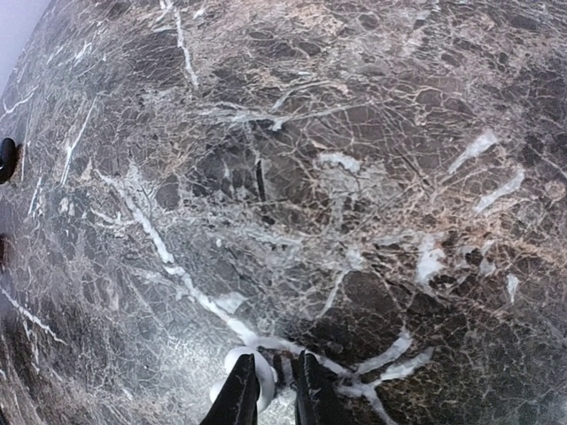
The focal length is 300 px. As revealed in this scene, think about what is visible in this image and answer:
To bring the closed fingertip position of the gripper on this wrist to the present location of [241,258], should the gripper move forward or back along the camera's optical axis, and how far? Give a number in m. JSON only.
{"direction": "forward", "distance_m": 0.023}

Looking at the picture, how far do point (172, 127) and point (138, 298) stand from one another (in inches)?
3.47

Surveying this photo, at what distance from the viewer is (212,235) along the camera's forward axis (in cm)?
12.4

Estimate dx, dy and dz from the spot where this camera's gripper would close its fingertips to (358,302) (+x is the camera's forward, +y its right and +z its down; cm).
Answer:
(0.2, 2.7, -2.2)

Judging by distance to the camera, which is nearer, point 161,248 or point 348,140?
point 348,140

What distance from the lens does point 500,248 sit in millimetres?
79

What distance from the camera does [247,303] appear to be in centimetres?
11.2

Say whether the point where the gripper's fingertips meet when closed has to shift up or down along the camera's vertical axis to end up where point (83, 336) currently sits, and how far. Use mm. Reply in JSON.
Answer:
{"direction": "down", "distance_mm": 25}

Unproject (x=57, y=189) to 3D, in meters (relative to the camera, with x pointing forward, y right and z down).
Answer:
(0.192, -0.168, -0.018)

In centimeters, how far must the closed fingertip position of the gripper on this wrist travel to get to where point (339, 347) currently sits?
2.3

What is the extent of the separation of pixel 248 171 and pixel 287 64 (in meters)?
0.05

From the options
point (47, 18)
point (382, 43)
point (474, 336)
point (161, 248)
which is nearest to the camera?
point (474, 336)

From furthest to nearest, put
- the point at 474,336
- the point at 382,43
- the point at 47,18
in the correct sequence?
the point at 47,18 > the point at 382,43 > the point at 474,336

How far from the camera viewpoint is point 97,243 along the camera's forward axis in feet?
0.52

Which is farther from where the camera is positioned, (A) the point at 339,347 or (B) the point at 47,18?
(B) the point at 47,18

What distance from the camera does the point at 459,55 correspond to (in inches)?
3.63

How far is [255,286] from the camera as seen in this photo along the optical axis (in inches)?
4.41

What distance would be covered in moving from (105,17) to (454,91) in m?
0.30

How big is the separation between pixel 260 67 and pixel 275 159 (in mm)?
48

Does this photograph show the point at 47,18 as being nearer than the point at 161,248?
No

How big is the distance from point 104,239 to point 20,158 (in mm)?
222

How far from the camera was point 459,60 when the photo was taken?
0.09m

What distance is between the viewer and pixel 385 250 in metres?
0.10

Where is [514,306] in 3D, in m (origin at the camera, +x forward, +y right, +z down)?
(0.073, 0.077, 0.030)

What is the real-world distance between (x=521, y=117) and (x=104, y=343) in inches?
8.82

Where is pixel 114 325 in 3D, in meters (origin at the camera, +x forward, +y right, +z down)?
(0.142, -0.087, 0.061)

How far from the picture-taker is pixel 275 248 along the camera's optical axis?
0.364 feet
